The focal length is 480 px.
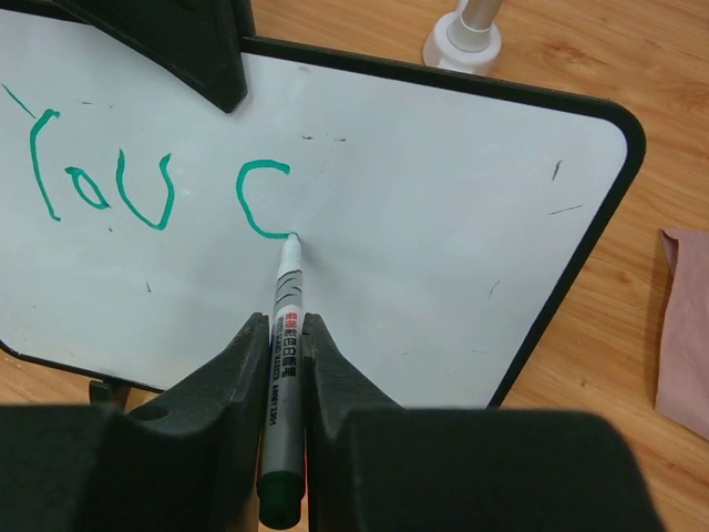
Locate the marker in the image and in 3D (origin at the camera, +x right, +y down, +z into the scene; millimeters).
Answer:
[288, 277], at (-24, 4, 171)

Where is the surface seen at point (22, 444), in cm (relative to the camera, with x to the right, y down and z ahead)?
(-2.3, 1.2, 3.0)

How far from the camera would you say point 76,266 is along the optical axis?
0.737 feet

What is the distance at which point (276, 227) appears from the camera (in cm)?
20.4

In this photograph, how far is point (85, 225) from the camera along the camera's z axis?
210 millimetres

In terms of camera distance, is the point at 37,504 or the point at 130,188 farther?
the point at 130,188

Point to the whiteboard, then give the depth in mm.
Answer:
[429,233], 201 mm

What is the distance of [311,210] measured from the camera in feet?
0.648

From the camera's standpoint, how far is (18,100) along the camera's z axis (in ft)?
0.581

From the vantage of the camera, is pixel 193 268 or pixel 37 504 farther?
pixel 193 268

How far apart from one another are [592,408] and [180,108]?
0.320 m

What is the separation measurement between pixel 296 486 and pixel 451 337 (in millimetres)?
154

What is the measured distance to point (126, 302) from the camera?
9.31 inches

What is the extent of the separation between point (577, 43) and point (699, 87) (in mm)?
109

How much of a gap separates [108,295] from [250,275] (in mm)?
81

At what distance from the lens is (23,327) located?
0.255 meters

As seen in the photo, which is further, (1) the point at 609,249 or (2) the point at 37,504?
(1) the point at 609,249

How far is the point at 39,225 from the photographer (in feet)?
0.695

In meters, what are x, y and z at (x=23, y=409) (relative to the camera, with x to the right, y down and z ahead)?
(-0.024, 0.010, 0.032)
